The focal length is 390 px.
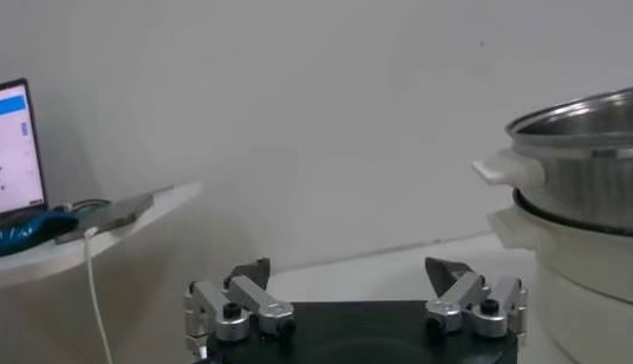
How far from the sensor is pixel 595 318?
0.992ft

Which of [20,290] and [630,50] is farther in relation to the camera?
[20,290]

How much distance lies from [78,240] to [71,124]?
1.662 ft

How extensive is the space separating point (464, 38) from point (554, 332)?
0.462 metres

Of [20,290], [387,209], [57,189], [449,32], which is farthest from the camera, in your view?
[20,290]

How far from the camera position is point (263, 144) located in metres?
0.731

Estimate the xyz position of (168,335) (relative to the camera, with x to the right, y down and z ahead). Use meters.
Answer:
(-0.323, 0.333, 0.857)

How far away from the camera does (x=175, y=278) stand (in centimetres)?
82.5

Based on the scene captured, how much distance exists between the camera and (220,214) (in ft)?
2.549

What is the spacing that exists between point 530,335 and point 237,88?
1.932ft

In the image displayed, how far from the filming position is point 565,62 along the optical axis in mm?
610

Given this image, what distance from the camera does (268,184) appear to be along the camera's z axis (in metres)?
0.746

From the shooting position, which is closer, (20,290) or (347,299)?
(347,299)

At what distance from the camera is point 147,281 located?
839mm

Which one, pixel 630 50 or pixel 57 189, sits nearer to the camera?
pixel 630 50

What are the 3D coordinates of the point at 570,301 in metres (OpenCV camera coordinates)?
(0.216, 0.102, 0.325)

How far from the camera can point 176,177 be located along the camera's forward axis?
2.552ft

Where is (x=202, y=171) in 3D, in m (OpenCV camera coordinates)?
(-0.222, -0.020, 0.765)

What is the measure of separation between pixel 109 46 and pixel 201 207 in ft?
1.165

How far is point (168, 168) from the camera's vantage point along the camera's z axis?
0.777 metres

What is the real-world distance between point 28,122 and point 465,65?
78.6 centimetres

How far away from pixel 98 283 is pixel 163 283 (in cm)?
15.5

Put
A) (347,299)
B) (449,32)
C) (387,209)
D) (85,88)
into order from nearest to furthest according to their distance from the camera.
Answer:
(347,299), (449,32), (387,209), (85,88)
